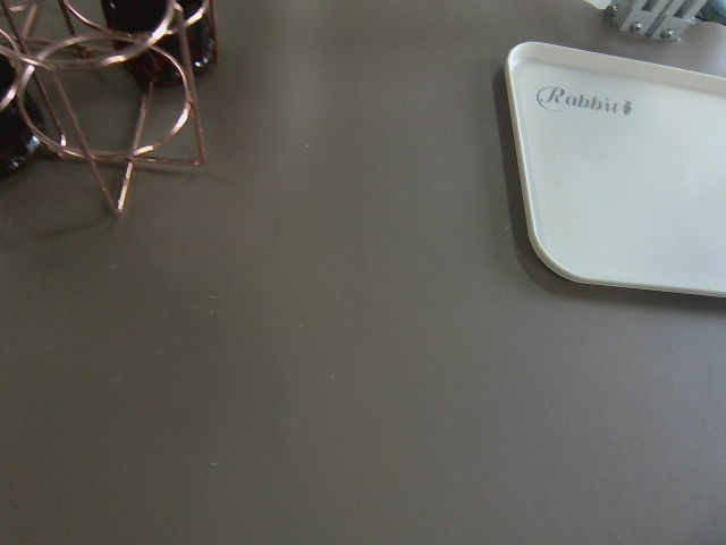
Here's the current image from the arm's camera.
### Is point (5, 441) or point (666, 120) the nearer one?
point (5, 441)

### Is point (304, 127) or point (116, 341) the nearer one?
point (116, 341)

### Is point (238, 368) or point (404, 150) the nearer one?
point (238, 368)

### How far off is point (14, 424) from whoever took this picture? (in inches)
Close to 10.9 in.

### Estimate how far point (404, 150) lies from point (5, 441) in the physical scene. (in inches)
Around 12.3 in, point to point.

